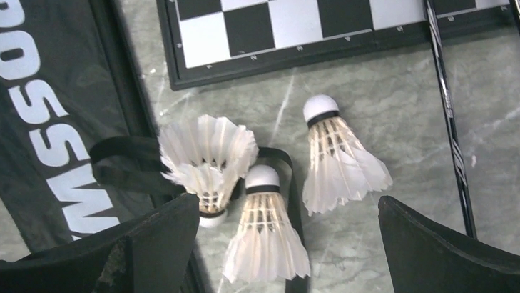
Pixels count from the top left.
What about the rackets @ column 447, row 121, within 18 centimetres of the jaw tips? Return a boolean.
true
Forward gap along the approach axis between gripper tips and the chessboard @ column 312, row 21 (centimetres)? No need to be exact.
14 centimetres
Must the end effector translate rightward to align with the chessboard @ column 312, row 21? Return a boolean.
true
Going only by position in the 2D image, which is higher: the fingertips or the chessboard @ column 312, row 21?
the chessboard @ column 312, row 21
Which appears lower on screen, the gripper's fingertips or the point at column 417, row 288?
the point at column 417, row 288
